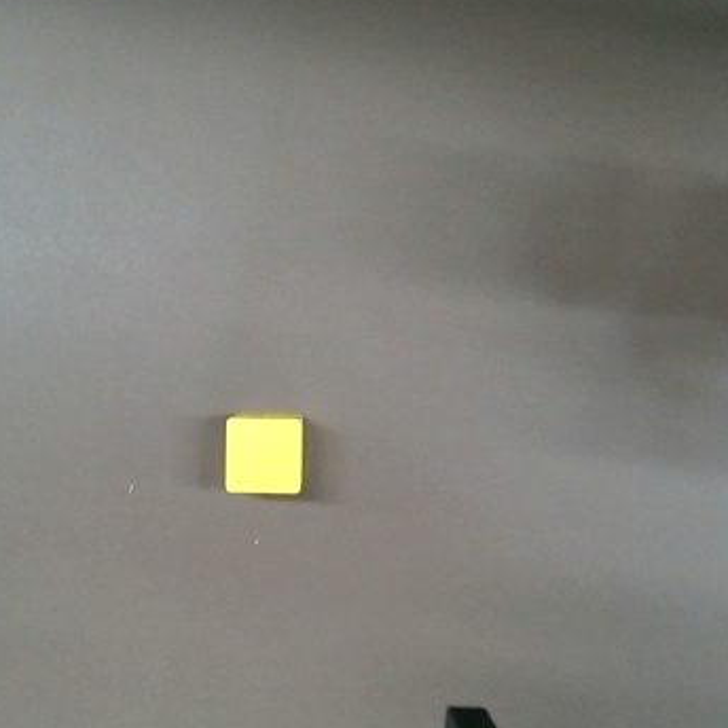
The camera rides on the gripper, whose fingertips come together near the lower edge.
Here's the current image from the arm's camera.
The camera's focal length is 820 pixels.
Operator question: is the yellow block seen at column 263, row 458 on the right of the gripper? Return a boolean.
true
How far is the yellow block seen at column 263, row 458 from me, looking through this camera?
I'd say 53.4 centimeters.
